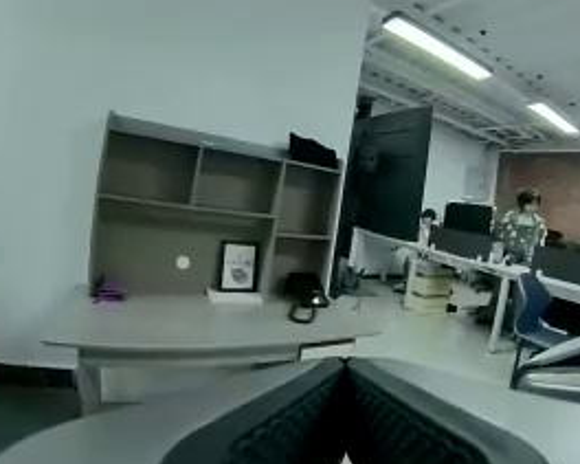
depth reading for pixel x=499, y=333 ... 9.0 ft
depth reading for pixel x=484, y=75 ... 8.0 ft
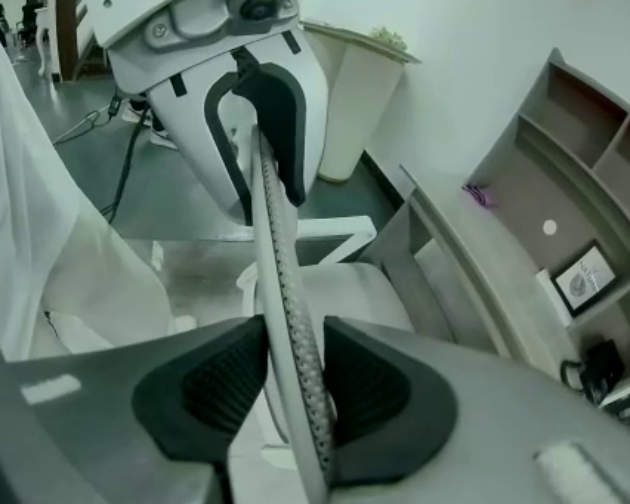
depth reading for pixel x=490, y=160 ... 2.2 ft
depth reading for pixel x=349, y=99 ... 3.0 ft
